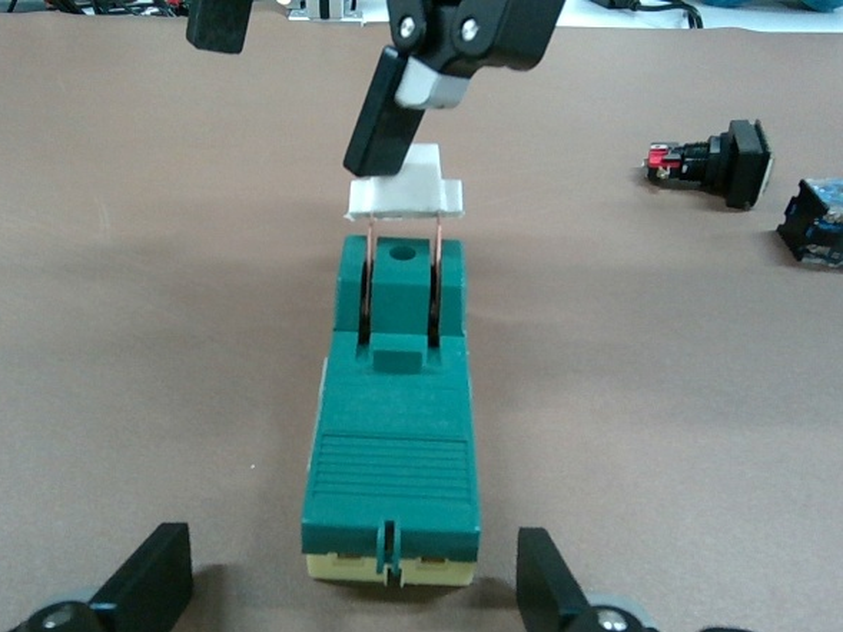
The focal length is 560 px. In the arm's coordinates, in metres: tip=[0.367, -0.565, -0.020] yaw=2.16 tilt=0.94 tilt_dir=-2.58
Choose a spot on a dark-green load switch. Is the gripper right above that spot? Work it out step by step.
Dark-green load switch: pixel (394, 431)
Where the gripper would land: (354, 558)
Error right in the image ~ 0.010 m
Error up in the image ~ 0.014 m
Image right, in the arm's axes = (cos(yaw), sin(yaw)) = (cos(2.16), sin(2.16)) = (-0.556, 0.831)
Image up, in the arm's axes = (-sin(yaw), cos(yaw)) = (-0.831, -0.556)
Move = error right * image right + error up * image up = 0.010 * (-0.556, 0.831) + 0.014 * (-0.831, -0.556) = (-0.017, 0.001) m
New position = tip + move = (0.367, -0.565) + (-0.017, 0.001) = (0.350, -0.564) m
Length of the move = sqrt((-0.017)**2 + 0.001**2) = 0.017 m
Lined up (within 0.02 m)? 0.017 < 0.02, so yes
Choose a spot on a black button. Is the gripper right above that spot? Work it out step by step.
Black button: pixel (712, 155)
Where the gripper would land: (354, 558)
Error right in the image ~ 0.198 m
Error up in the image ~ 0.232 m
Image right, in the arm's axes = (cos(yaw), sin(yaw)) = (cos(2.16), sin(2.16)) = (-0.556, 0.831)
Image up, in the arm's axes = (-sin(yaw), cos(yaw)) = (-0.831, -0.556)
Move = error right * image right + error up * image up = 0.198 * (-0.556, 0.831) + 0.232 * (-0.831, -0.556) = (-0.303, 0.036) m
New position = tip + move = (0.367, -0.565) + (-0.303, 0.036) = (0.064, -0.529) m
Length of the move = sqrt((-0.303)**2 + 0.036**2) = 0.305 m
Lined up (within 0.02 m)? 0.305 >= 0.02, so no
